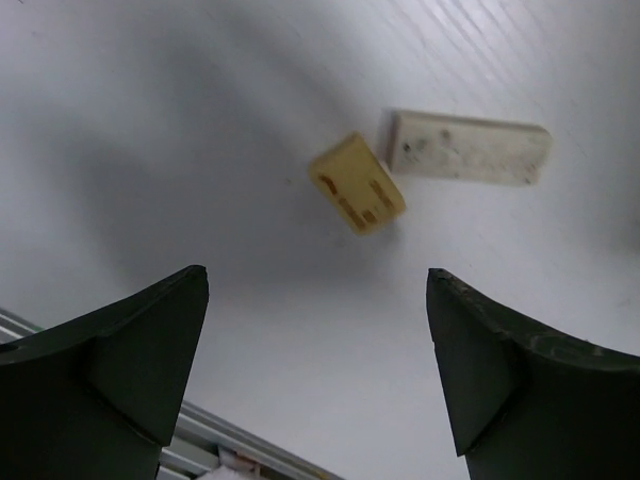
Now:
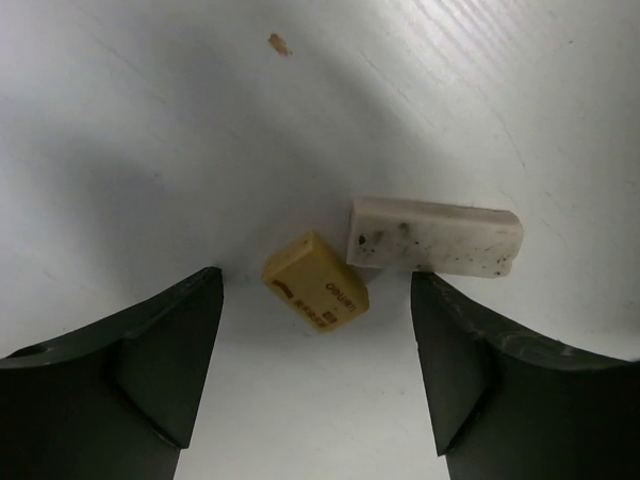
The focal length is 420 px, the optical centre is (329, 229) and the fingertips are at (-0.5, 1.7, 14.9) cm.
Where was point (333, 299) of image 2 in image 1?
[375, 197]
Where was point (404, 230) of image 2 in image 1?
[444, 138]
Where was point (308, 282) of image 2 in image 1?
[351, 180]
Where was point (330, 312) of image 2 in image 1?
[370, 211]
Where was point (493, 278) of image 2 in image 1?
[523, 186]
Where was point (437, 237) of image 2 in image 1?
[474, 146]
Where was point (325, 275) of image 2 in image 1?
[368, 172]
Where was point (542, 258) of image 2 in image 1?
[565, 171]
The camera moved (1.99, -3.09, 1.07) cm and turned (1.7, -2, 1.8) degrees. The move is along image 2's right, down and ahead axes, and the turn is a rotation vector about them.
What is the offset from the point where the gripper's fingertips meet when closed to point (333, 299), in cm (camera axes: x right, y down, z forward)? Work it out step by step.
In image 1: (375, 197)
Lens distortion: small
Without the rotation = (375, 197) rotated by (-1.7, 2, -1.8) degrees = (389, 208)
Shift in y = 208 - 299 = -91 px
Pixels from centre = 208 - 229 = -21 px
Depth = (focal length × move down - pixels from centre × move ahead) / shift = (420 × (-3.09) - (-21) × 1.07) / (-91) = (-1297.8 - (-22.47)) / (-91) = -1275.33 / (-91) = 14.0 cm
Right of the camera = (x - centre x) × depth / focal length = (333 - 329) × 14.0 / 420 = 0.1 cm
Down from the camera = (y - centre y) × depth / focal length = (299 - 229) × 14.0 / 420 = 2.3 cm
Offset = (right, down, depth) - fingertips = (0.1, 2.3, 14.0) - (-0.5, 1.7, 14.9) = (0.6, 0.6, -0.9) cm
Between the fingers? yes
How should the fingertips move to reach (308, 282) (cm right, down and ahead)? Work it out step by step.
In image 1: (351, 180)
Lens distortion: small
Without the rotation = (351, 180) rotated by (-1.7, 2, -1.8) degrees = (364, 192)
Shift in y = 192 - 282 = -90 px
Pixels from centre = 192 - 229 = -37 px
Depth = (focal length × move down - pixels from centre × move ahead) / shift = (420 × (-3.09) - (-37) × 1.07) / (-90) = (-1297.8 - (-39.59)) / (-90) = -1258.21 / (-90) = 14.0 cm
Right of the camera = (x - centre x) × depth / focal length = (308 - 329) × 14.0 / 420 = -0.7 cm
Down from the camera = (y - centre y) × depth / focal length = (282 - 229) × 14.0 / 420 = 1.8 cm
Offset = (right, down, depth) - fingertips = (-0.7, 1.8, 14.0) - (-0.5, 1.7, 14.9) = (-0.2, 0.1, -0.9) cm
Between the fingers? yes
